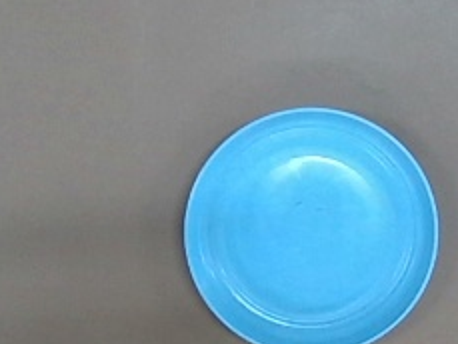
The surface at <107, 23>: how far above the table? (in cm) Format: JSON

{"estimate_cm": 0.0}

